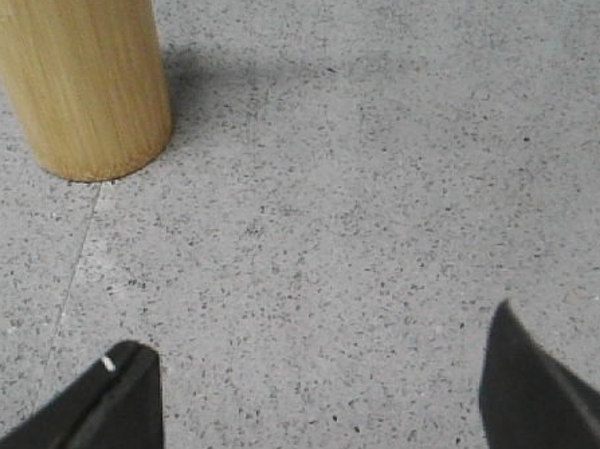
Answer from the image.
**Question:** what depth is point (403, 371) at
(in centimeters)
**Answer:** Roughly 29.5 centimeters from the viewpoint.

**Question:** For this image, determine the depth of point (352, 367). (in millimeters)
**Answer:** 296 millimeters.

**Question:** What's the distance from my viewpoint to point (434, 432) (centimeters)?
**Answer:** I'd estimate 27.9 centimeters.

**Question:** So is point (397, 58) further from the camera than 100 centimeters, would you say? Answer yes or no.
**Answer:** no

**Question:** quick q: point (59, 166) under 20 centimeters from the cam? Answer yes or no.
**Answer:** no

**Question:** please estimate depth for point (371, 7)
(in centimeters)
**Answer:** Depth: 45.8 centimeters.

